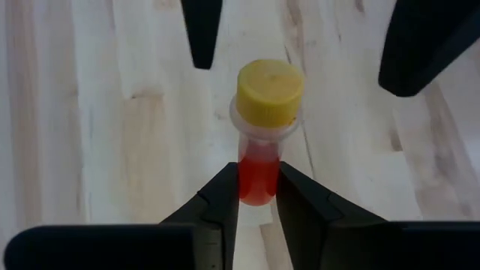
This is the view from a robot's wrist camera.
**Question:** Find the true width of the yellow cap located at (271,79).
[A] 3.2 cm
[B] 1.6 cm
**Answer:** B

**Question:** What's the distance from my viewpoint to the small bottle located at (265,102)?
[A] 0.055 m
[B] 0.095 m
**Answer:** A

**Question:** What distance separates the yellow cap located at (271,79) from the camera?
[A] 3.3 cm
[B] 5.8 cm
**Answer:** B

